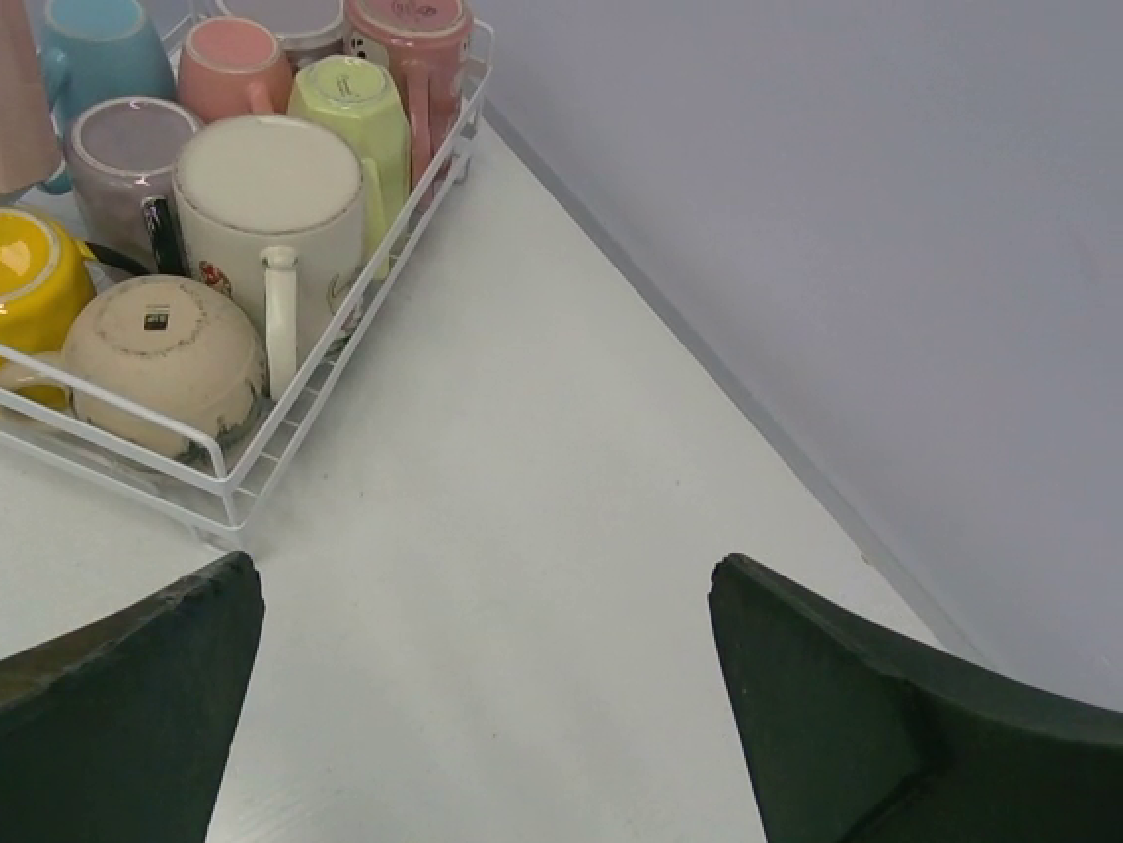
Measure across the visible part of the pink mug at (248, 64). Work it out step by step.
True size ≈ 6.7 cm
Edges: (178, 75), (288, 58)
Size in the image = √((288 - 178)² + (75 - 58)²) = 111 px
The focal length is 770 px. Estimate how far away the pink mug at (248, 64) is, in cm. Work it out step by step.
Distance = focal length · true size / size in the image = 770 · 6.7 / 111 = 46.5 cm
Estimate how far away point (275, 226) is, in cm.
39.6
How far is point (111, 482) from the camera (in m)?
0.427
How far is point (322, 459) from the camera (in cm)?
50.7
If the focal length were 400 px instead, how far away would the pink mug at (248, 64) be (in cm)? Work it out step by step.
Distance = focal length · true size / size in the image = 400 · 6.7 / 111 = 24.1 cm
